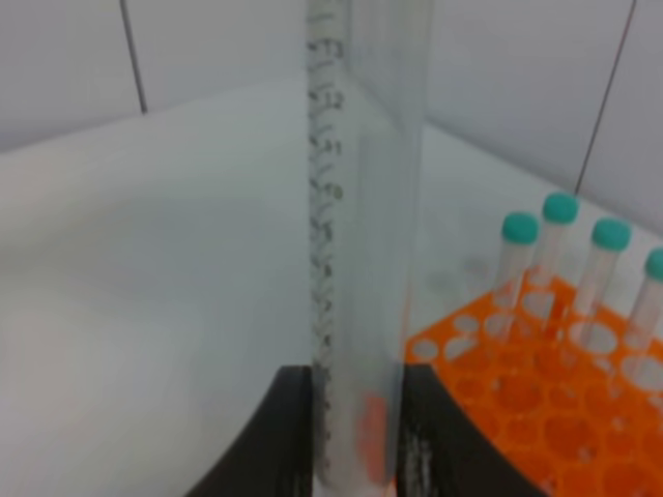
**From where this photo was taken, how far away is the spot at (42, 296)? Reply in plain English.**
It's about 19.4 inches away.

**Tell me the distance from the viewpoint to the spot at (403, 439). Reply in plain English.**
Estimated at 4.2 inches.

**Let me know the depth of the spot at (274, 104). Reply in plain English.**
Depth: 30.8 inches.

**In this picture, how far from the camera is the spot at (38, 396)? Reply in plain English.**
Roughly 16.4 inches from the viewpoint.

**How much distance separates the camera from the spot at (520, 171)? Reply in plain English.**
Estimated at 26.7 inches.

